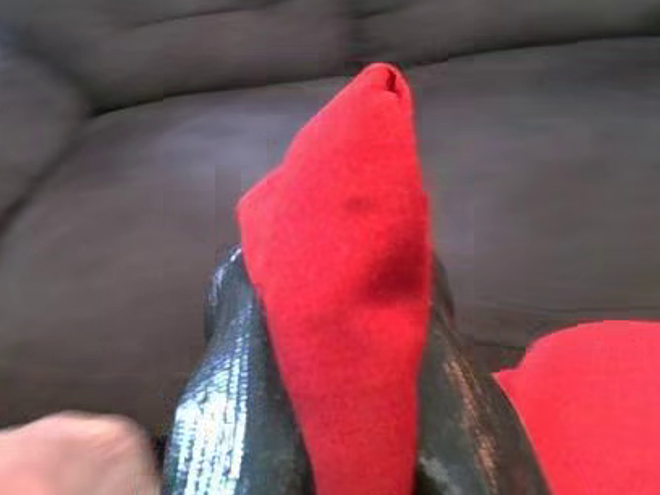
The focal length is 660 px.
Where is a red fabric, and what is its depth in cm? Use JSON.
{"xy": [334, 224], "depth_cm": 6.1}
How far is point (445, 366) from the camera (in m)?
0.06
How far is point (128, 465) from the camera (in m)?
0.69
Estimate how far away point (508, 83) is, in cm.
85.7
